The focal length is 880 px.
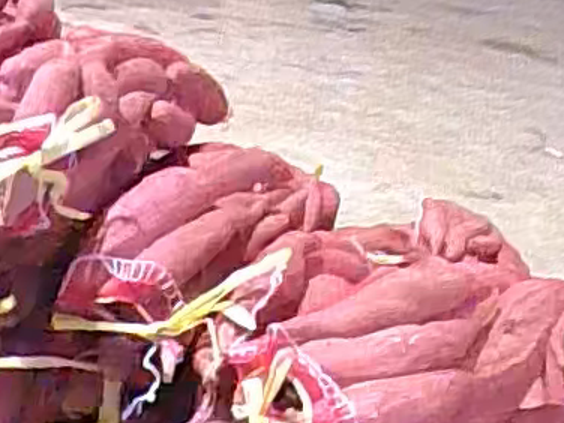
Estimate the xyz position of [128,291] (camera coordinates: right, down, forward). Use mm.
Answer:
(-120, 63, 696)

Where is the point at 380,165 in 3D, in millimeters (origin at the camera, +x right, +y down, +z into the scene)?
(310, -144, 2778)

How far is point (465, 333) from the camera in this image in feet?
2.199

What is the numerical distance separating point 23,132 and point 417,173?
2155 mm

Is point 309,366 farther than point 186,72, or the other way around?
point 186,72

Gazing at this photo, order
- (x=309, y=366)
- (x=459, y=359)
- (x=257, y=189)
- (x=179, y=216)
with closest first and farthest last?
(x=309, y=366) < (x=459, y=359) < (x=179, y=216) < (x=257, y=189)

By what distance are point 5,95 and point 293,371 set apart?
32.6cm

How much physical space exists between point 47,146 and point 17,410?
0.254 m

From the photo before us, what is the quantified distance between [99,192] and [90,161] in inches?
1.56

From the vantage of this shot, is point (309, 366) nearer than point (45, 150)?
Yes

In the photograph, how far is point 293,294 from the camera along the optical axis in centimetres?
73.9

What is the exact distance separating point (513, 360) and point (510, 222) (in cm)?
187.9

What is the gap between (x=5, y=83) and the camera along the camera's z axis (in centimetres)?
70.5

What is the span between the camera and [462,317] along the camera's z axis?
2.203 feet

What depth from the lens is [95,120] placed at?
0.663 m

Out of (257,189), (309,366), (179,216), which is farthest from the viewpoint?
(257,189)

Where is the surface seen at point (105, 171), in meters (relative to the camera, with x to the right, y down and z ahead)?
(-0.150, -0.034, 0.753)

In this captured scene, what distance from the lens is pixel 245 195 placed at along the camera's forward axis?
2.680 ft

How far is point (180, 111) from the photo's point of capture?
837mm

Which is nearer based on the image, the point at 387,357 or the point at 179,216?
the point at 387,357

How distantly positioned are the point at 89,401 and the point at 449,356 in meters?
0.318

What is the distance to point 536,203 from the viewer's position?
2.649 meters

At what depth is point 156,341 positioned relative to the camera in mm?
694
